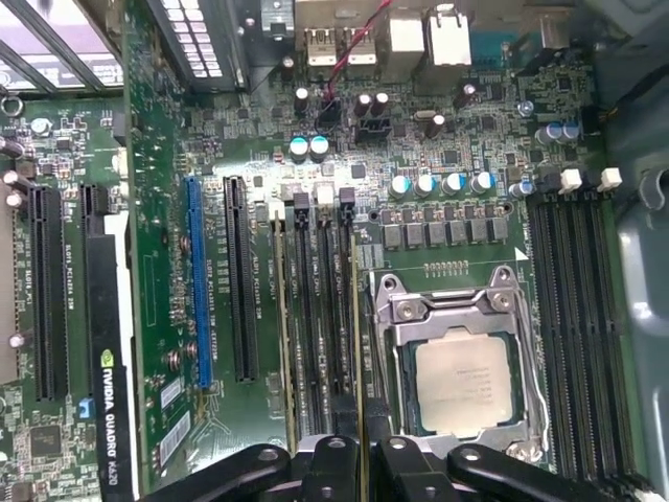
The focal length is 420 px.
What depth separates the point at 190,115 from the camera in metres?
0.191

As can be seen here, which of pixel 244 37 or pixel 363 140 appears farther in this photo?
pixel 363 140

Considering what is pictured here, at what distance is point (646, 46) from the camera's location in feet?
0.575

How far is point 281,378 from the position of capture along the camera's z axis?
0.609ft

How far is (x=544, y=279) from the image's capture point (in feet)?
0.649

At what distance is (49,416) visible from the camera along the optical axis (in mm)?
175

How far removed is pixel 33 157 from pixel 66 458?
0.435ft

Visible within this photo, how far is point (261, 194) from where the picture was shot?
0.625ft

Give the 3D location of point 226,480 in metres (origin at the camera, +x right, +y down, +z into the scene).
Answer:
(-0.024, 0.051, 0.094)

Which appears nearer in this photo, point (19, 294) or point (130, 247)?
point (130, 247)

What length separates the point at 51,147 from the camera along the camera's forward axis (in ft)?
0.605

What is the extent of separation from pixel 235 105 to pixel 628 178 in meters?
0.194

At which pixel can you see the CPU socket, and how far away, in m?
[460,370], 0.187 m

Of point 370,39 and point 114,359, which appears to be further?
point 370,39

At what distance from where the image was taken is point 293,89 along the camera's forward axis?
0.646 feet

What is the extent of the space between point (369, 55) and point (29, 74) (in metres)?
0.143

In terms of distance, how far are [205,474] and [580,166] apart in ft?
0.701

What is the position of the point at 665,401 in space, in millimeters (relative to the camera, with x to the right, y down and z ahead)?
(154, 67, 190)
